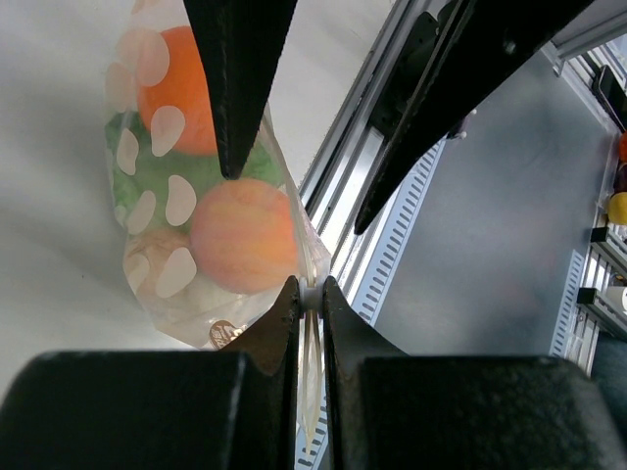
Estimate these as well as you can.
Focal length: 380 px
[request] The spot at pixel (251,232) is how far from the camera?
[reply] I'd say 0.238 m.
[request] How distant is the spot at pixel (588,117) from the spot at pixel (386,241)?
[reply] roughly 0.567 m
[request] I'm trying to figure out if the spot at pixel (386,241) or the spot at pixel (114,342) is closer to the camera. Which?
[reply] Should be the spot at pixel (114,342).
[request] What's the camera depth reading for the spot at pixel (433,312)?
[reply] The spot at pixel (433,312) sits about 0.501 m away.
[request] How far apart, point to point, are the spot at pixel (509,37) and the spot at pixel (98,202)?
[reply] approx 0.340 m
